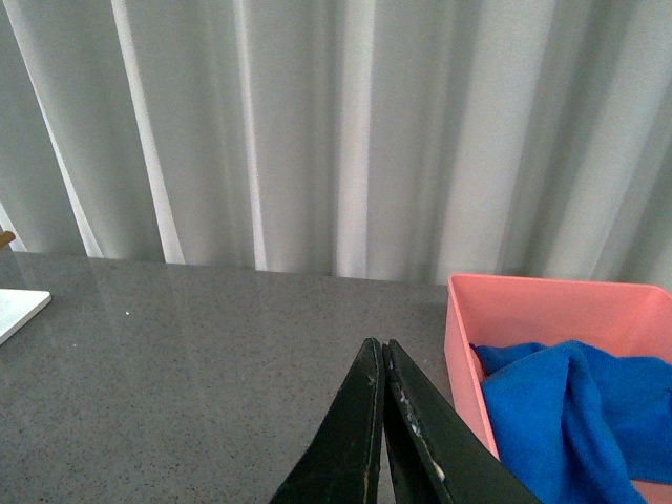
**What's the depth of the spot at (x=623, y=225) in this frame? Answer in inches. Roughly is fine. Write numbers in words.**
twenty-three inches

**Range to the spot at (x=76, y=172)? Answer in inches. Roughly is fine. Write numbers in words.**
twenty-five inches

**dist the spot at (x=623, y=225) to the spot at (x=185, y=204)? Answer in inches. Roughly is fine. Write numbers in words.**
twenty-five inches

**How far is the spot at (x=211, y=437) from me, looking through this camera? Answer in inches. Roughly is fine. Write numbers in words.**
sixteen inches

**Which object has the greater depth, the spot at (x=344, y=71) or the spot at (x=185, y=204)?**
the spot at (x=185, y=204)

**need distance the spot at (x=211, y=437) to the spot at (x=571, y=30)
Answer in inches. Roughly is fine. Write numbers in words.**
twenty-four inches

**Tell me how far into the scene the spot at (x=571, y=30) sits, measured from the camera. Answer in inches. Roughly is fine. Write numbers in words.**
nineteen inches

